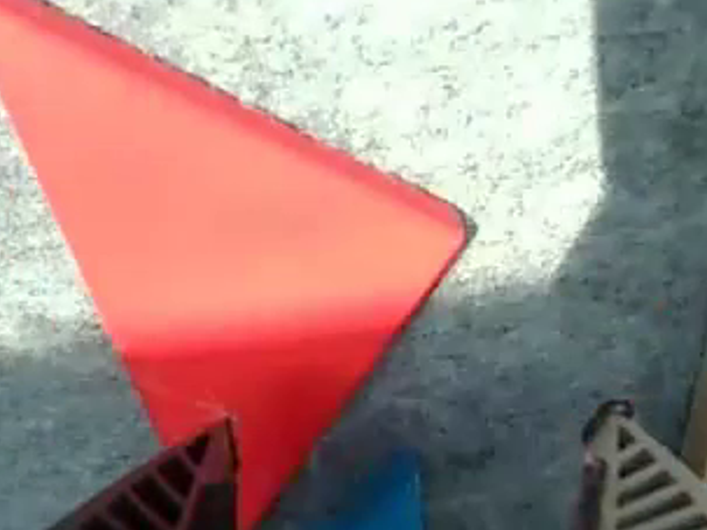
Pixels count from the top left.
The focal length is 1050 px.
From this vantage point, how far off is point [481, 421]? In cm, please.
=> 16.4
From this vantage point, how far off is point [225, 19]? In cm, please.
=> 12.6
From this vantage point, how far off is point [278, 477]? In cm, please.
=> 16.0
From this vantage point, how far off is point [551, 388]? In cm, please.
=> 16.1
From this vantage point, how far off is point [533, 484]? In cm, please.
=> 17.2
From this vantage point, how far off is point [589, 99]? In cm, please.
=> 13.5
